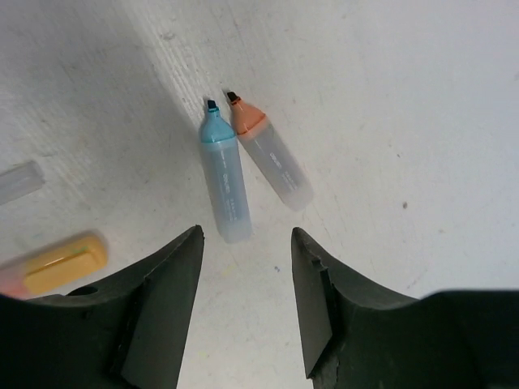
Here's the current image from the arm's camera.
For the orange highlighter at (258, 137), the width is 24 mm.
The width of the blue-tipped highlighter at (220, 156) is 25 mm.
